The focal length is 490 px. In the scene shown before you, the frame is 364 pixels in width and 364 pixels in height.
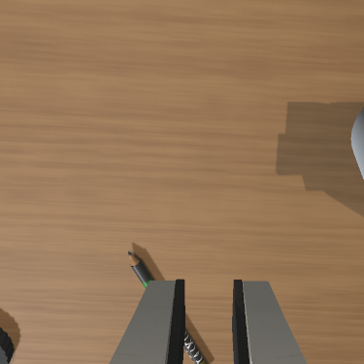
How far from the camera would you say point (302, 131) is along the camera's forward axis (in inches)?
13.03

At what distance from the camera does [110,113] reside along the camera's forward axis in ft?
1.078

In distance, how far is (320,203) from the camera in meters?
0.356

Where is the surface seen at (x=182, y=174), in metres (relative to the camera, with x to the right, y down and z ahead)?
(0.000, -0.005, 0.348)

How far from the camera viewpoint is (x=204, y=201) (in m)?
0.357

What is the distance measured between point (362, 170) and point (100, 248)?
0.198 m

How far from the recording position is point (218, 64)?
0.312 meters

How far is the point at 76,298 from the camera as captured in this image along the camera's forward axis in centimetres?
39.9

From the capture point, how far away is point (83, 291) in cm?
39.6

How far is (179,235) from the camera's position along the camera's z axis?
14.59 inches

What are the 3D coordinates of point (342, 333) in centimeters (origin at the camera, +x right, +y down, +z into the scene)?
(13.6, 12.8, 41.1)
